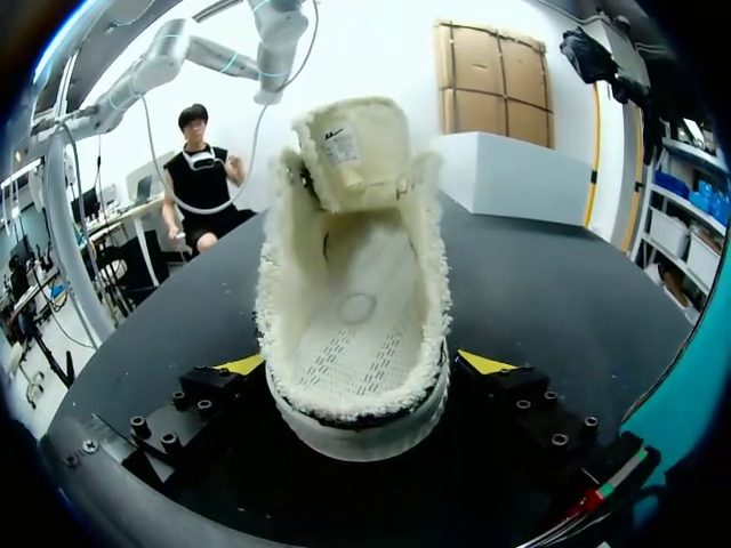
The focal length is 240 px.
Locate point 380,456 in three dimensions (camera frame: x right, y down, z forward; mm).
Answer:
(5, 67, 68)

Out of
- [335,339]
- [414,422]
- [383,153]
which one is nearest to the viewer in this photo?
[414,422]

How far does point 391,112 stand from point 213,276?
216mm

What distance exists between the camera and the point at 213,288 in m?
0.188

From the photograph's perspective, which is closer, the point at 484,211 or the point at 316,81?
the point at 484,211

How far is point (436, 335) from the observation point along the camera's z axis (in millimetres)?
73

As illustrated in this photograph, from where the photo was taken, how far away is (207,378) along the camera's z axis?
0.066 metres

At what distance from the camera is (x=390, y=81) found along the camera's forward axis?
115.2cm

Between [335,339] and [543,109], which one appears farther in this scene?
[543,109]

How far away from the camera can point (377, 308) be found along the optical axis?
5.55 inches

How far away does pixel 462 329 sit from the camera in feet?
0.463

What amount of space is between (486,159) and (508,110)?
128.1 cm

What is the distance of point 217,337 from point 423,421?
135 millimetres

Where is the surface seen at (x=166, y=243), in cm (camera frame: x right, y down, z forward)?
(-211.6, -28.7, 188.6)

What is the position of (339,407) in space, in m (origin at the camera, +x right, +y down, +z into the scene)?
(-0.007, 0.036, 0.056)

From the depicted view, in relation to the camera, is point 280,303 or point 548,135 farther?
point 548,135

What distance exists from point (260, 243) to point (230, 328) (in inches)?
6.13

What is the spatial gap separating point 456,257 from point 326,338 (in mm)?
162

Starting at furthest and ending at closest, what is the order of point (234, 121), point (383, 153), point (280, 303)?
point (234, 121) > point (383, 153) > point (280, 303)

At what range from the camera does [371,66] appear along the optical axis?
110.5cm

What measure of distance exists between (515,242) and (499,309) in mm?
160

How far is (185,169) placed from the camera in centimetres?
94.0

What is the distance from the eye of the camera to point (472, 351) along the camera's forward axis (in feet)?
0.409
